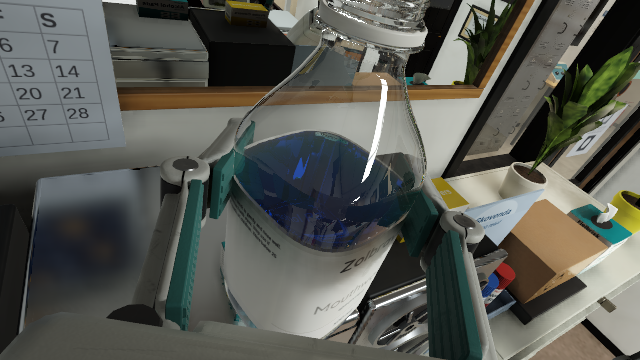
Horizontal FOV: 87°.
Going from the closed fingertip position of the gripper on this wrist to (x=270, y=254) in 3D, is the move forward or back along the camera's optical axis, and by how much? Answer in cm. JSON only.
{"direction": "back", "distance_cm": 3.3}

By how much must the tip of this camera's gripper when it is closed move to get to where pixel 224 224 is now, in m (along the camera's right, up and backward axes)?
(-0.100, -0.051, -0.174)

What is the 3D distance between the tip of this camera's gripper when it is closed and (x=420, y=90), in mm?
654

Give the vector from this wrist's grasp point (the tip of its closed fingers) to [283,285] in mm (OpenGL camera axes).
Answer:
(-17, -50, 29)

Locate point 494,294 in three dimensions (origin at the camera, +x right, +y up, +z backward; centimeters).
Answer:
(34.2, -22.5, -65.8)

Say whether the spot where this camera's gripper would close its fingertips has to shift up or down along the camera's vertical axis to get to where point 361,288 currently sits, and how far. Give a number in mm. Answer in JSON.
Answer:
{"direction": "down", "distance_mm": 61}

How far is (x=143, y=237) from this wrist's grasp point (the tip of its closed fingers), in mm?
226

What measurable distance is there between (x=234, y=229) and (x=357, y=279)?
0.203 feet

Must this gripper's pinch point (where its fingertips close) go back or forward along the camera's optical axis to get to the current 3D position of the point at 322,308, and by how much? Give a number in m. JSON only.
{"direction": "back", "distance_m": 0.020}

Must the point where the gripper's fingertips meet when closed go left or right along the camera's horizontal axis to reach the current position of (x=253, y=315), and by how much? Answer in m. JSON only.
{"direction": "left", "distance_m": 0.036}

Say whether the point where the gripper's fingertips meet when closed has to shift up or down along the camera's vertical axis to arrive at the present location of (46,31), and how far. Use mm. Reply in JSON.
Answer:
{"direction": "up", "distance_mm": 160}

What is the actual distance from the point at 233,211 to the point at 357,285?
69 mm

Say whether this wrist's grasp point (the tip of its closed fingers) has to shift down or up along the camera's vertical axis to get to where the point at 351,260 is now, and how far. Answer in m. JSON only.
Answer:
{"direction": "down", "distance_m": 0.037}

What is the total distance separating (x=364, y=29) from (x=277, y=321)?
132 mm

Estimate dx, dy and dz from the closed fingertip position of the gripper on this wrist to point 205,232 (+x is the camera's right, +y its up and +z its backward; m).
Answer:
(-0.115, -0.057, -0.161)

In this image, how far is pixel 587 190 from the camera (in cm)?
207.3

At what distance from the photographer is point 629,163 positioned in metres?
2.049

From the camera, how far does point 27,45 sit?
374mm

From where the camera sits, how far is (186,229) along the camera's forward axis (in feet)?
0.309

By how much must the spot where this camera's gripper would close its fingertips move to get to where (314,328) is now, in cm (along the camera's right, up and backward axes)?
(-0.5, -7.8, 0.8)
